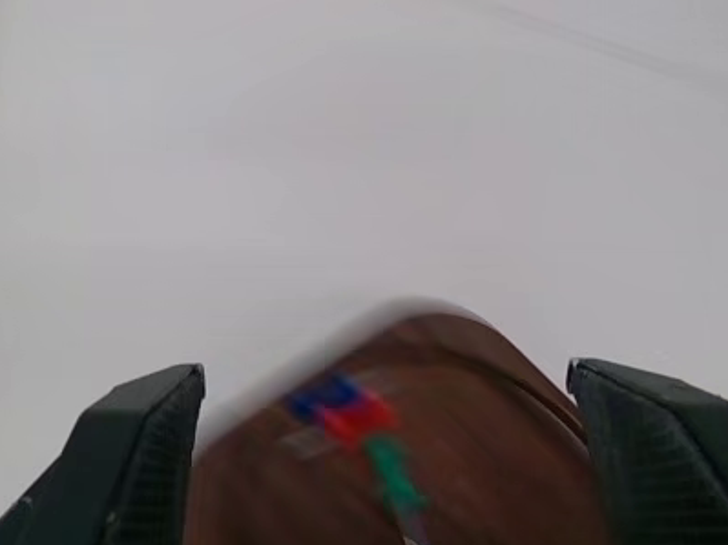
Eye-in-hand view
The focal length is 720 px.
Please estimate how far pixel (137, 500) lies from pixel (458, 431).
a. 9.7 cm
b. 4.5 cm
a. 9.7 cm
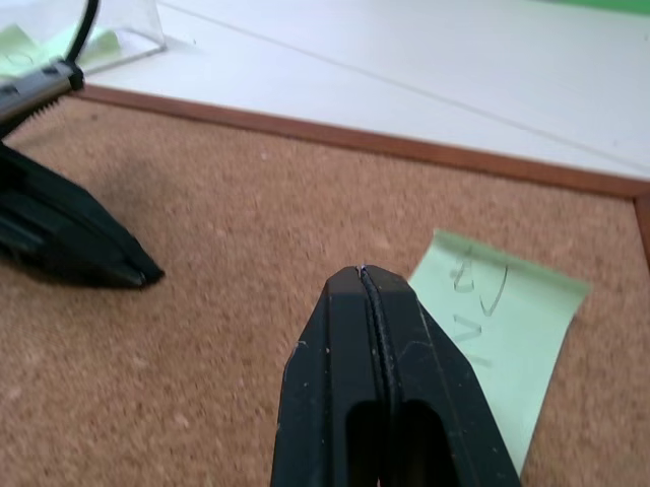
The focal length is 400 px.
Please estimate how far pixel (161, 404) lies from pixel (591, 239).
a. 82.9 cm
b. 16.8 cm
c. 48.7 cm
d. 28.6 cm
b. 16.8 cm
